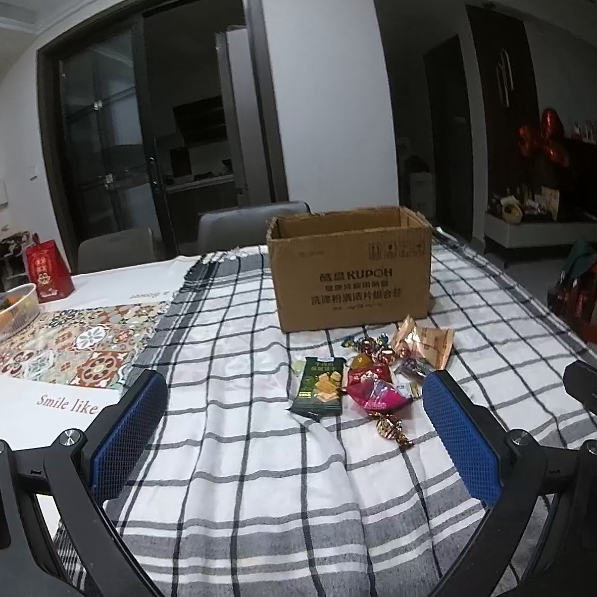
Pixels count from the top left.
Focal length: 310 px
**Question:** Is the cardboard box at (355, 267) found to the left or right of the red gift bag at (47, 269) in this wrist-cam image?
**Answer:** right

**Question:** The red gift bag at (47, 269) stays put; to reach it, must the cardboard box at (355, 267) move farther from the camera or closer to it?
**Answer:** farther

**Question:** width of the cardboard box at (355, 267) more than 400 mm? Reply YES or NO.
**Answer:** NO

